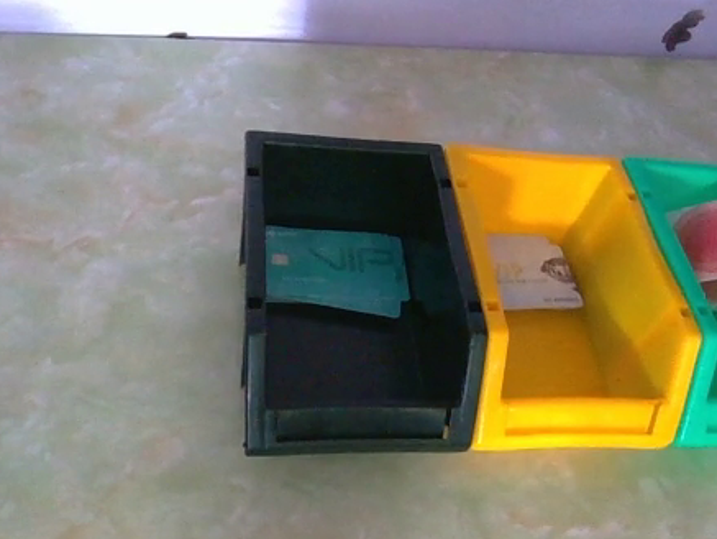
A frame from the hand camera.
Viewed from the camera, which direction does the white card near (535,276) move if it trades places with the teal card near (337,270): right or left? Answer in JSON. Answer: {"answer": "left"}
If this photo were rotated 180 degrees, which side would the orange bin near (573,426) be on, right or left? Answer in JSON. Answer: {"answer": "left"}
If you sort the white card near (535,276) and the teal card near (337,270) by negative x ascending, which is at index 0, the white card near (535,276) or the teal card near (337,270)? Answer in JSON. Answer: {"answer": "the white card"}
